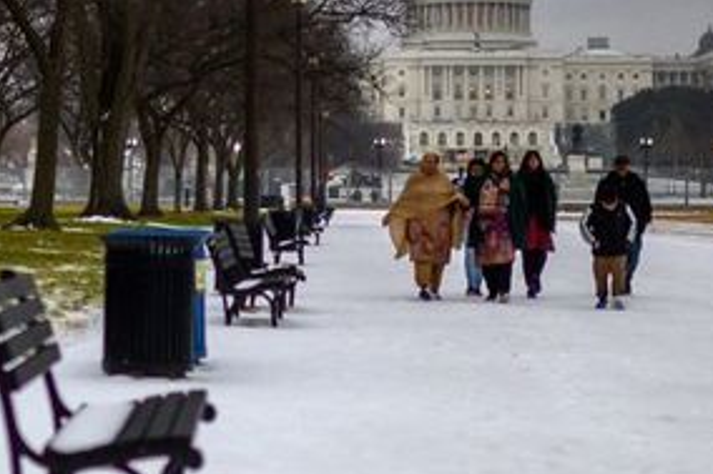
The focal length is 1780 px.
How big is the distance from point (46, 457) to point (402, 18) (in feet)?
122

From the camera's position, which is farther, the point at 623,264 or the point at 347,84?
the point at 347,84

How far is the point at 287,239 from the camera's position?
30.7m

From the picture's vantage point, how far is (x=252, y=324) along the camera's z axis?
58.1 feet

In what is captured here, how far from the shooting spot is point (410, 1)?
144 feet

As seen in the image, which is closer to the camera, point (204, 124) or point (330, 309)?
point (330, 309)

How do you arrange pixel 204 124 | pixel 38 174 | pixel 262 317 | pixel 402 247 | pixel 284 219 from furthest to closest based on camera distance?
1. pixel 204 124
2. pixel 38 174
3. pixel 284 219
4. pixel 402 247
5. pixel 262 317

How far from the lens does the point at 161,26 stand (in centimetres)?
4482

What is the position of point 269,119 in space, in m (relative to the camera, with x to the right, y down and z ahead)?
(-3.18, -4.34, 66.01)

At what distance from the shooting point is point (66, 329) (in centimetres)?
1615

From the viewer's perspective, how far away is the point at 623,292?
2248 centimetres

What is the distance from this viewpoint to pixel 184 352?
12.5 metres

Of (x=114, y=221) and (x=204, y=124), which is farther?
(x=204, y=124)

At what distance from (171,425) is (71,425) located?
0.47 meters

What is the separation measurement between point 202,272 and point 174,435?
7459 mm

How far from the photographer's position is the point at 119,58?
41.1m

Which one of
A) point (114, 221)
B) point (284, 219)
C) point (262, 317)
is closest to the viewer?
point (262, 317)

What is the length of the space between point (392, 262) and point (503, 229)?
12068 mm

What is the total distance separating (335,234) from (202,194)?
24.2m

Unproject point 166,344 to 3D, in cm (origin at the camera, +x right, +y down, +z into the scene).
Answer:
(-133, 76, 1252)

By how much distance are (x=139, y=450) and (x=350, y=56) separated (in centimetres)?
4626

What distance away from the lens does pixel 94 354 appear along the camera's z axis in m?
14.0

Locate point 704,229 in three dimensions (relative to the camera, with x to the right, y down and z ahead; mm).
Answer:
(11909, -263, 60782)
